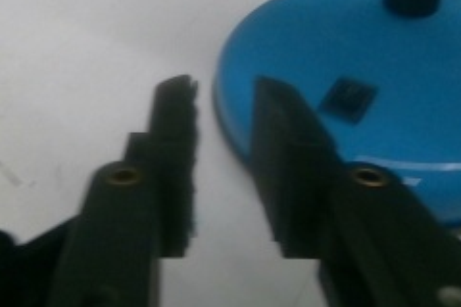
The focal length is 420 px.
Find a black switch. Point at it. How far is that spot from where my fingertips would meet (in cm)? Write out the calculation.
Where the fingertips would meet: pixel (222, 123), depth ≈ 11.2 cm
Black switch: pixel (346, 98), depth ≈ 15.8 cm
Ahead = object depth − fingertip depth = 15.8 − 11.2 = 4.6 cm
Right of the fingertips ≈ 5.1 cm
Down from the fingertips ≈ -0.7 cm
Total distance = √(ahead² + right² + down²) = √(4.6² + 5.1² + (-0.7)²) = 6.9 cm
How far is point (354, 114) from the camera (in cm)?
15.2
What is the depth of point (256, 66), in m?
0.179
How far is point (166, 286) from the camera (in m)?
0.142
